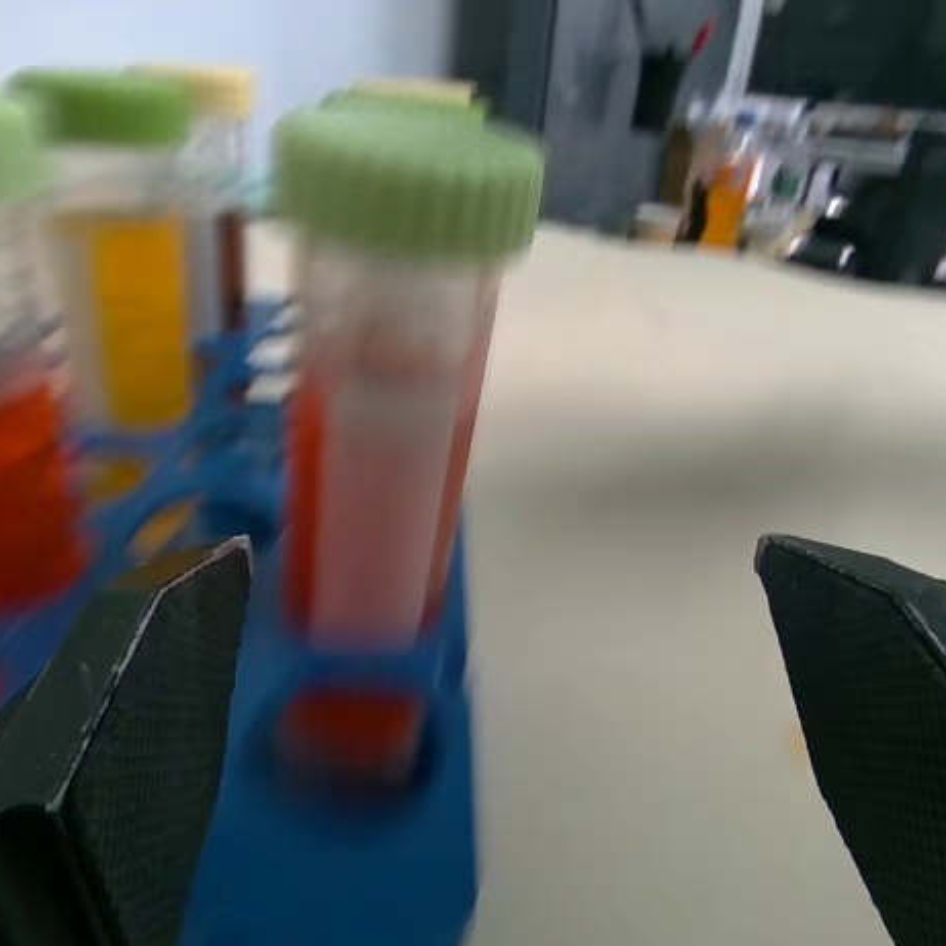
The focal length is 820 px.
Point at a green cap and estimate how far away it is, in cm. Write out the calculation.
Location: (404, 185)
Opposite edges: (277, 176), (539, 196)
Span in pixels = √((539 - 277)² + (196 - 176)²) = 263 px
Actual span ≈ 2.8 cm
Depth = focal length × actual span / span in pixels = 820 × 2.8 / 263 = 8.7 cm
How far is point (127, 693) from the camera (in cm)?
6.6
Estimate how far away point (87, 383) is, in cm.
18.6
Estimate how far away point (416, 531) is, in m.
0.105
